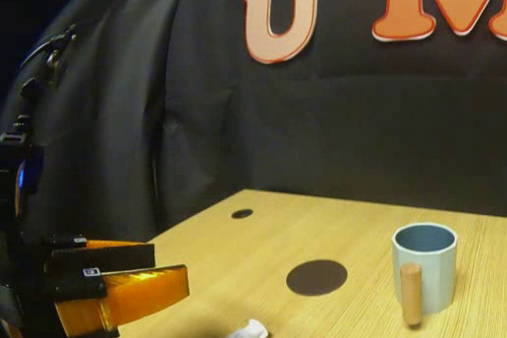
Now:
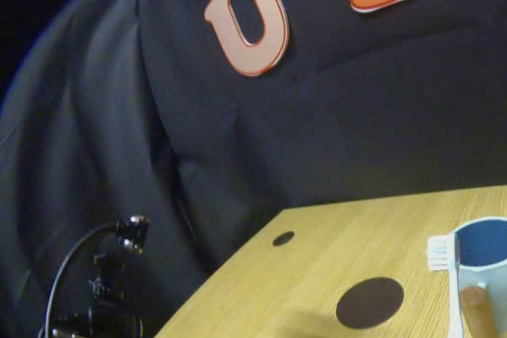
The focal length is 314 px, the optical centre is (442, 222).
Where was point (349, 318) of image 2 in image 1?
[296, 286]
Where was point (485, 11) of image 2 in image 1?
[474, 66]
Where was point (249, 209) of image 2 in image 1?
[212, 181]
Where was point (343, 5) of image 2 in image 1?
[366, 27]
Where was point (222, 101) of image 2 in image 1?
[225, 75]
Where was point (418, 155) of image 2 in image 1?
[380, 170]
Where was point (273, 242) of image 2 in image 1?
[232, 214]
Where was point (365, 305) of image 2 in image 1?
[312, 278]
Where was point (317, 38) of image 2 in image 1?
[332, 48]
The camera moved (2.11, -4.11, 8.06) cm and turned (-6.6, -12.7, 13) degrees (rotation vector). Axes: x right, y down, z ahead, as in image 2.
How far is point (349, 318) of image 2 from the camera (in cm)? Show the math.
Same point in image 1: (296, 286)
Lens distortion: too large to triangulate
Depth by eye ≈ 32.6 cm
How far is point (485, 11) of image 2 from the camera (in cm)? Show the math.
Same point in image 1: (474, 66)
Lens distortion: too large to triangulate
Depth by eye ≈ 30.8 cm
